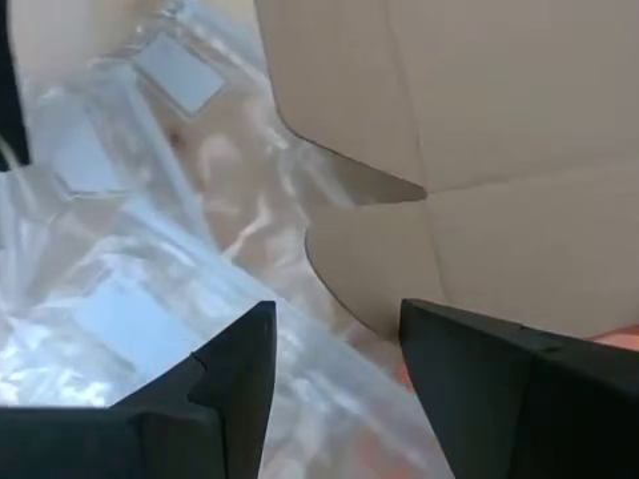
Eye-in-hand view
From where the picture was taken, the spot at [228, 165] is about 17.2 cm away.
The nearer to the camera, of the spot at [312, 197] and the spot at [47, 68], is the spot at [312, 197].
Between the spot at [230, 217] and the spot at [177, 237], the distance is 2.2 cm.
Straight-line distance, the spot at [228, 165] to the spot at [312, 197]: 3.7 cm.
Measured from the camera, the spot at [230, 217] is 16.4 cm away.
